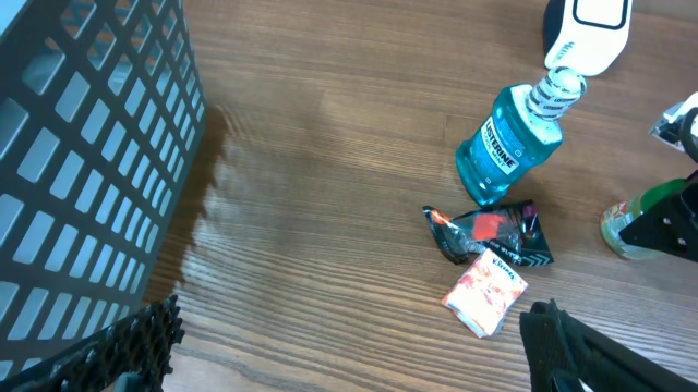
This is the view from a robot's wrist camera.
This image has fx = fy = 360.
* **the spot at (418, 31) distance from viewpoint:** 20.6 in.
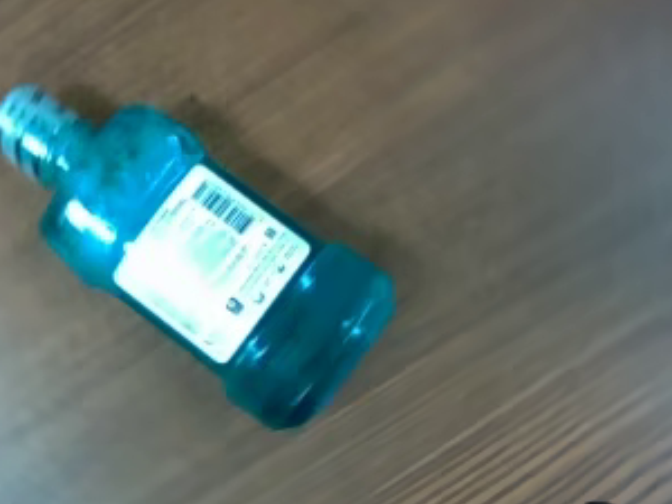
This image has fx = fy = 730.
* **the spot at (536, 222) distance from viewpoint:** 12.7 in.
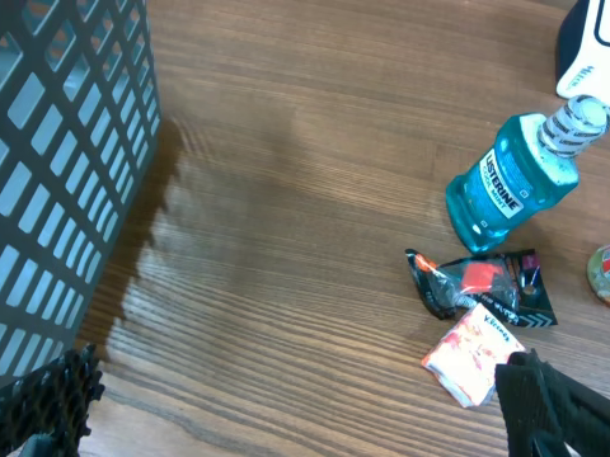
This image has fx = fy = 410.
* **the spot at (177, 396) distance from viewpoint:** 13.4 in.
